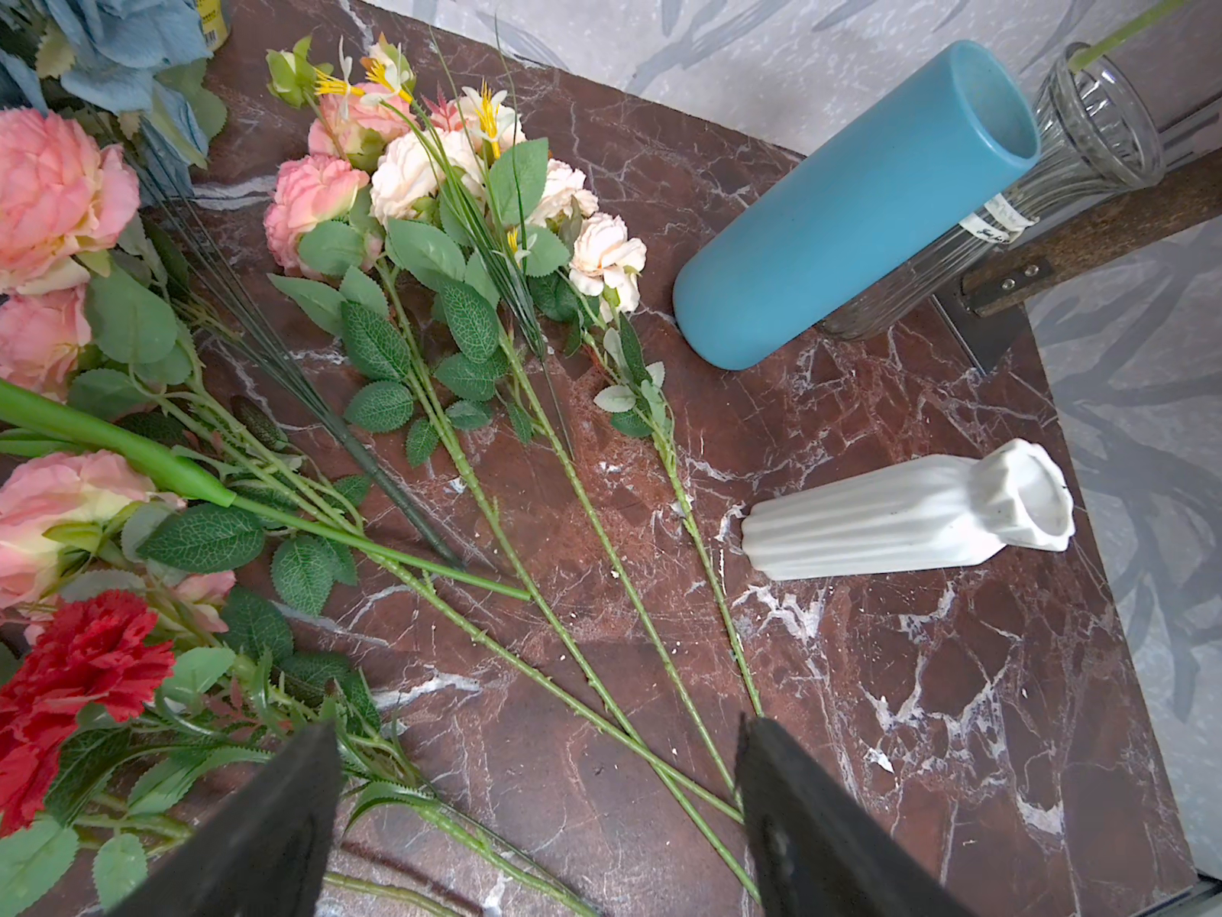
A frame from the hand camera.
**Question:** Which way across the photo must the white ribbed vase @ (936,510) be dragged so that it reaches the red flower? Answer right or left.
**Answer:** Left

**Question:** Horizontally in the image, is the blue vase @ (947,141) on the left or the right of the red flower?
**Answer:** Right

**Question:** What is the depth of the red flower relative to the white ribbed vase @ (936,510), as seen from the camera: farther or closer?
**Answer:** Closer

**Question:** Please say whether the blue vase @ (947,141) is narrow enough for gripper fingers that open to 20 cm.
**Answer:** Yes

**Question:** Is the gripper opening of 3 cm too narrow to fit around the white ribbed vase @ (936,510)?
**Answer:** Yes

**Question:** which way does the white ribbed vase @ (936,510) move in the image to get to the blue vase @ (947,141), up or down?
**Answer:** Up

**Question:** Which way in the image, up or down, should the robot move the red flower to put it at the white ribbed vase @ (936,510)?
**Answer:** Up

